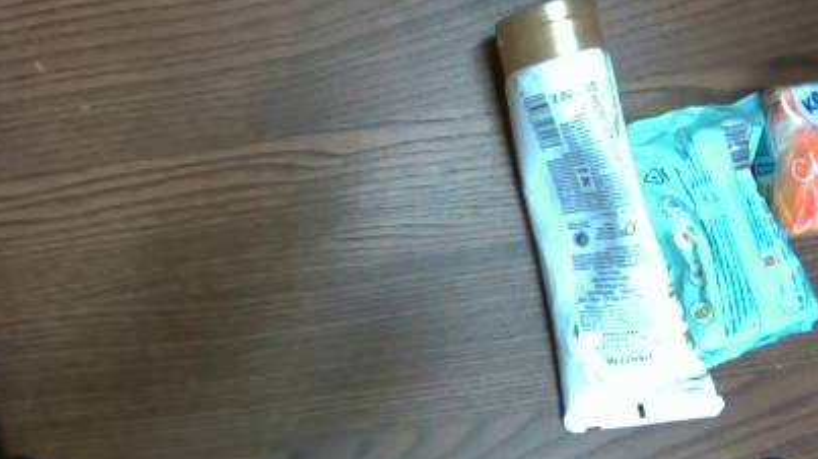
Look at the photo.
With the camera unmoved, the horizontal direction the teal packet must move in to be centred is left.
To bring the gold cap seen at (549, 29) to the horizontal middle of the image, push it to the left.
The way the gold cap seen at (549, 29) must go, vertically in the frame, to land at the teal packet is down.
